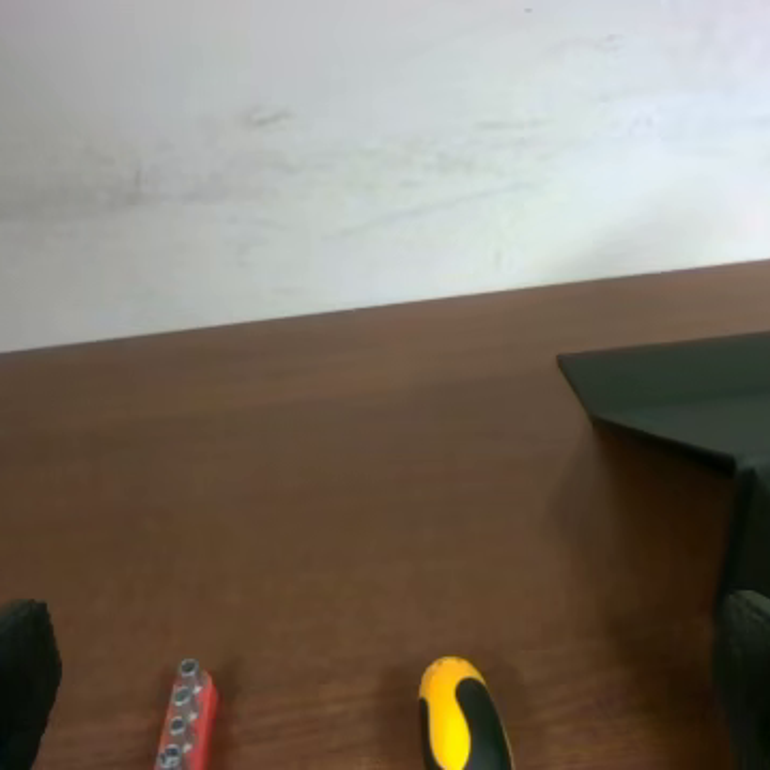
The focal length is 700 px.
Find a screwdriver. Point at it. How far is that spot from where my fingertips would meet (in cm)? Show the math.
Where the fingertips would meet: pixel (382, 632), depth ≈ 9.5 cm
Screwdriver: pixel (460, 719), depth ≈ 23.9 cm
Ahead = object depth - fingertip depth = 23.9 - 9.5 = 14.4 cm
Right of the fingertips ≈ 2.5 cm
Down from the fingertips ≈ 8.1 cm
Total distance = sqrt(ahead^2 + right^2 + down^2) = sqrt(14.4^2 + 2.5^2 + 8.1^2) = 16.7 cm
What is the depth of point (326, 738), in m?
0.270
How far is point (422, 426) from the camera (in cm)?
46.1
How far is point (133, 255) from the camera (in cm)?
60.1
